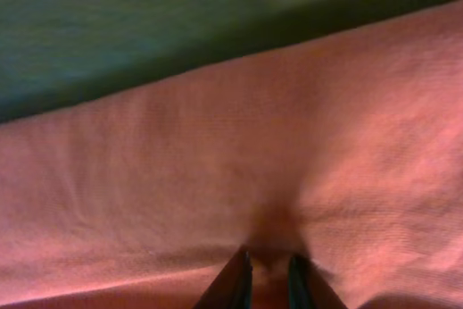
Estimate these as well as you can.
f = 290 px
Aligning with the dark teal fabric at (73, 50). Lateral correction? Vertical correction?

5.1 centimetres left and 6.6 centimetres up to line up with the dark teal fabric at (73, 50).

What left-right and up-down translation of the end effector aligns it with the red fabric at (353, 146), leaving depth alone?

The move is 2.2 centimetres right and 4.3 centimetres up.

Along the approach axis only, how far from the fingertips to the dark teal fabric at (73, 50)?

0.8 centimetres along the approach axis.

